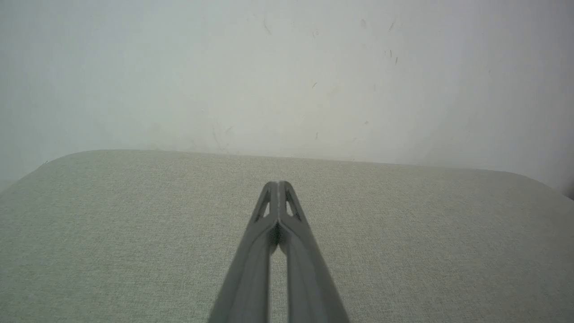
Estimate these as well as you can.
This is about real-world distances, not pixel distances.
The distance separating the point at (423, 16) and the point at (216, 44) is roughly 17.4 inches.
The distance separating the point at (361, 38) and the point at (377, 272) is roughly 17.9 inches.
The distance separating the point at (83, 89) and the point at (44, 84) is roughly 3.7 inches.
Relative to the camera, the point at (377, 272) sits at a depth of 8.8 inches.
